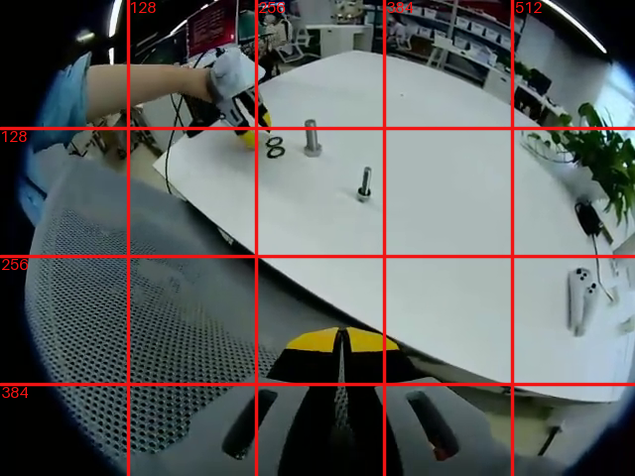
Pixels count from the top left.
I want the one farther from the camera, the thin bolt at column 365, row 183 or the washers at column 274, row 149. The washers, by depth.
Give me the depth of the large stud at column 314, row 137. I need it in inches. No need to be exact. Maybe 13 inches.
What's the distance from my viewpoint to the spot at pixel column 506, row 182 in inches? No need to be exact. I'd estimate 13 inches.
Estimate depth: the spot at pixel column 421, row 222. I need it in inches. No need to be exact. About 11 inches from the camera.
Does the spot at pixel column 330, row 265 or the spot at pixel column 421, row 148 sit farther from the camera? That would be the spot at pixel column 421, row 148.
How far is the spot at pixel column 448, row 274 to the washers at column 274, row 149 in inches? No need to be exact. Close to 15 inches.
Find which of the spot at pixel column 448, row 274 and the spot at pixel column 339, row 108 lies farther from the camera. It's the spot at pixel column 339, row 108.
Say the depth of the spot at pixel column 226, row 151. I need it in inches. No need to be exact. It's 15 inches away.
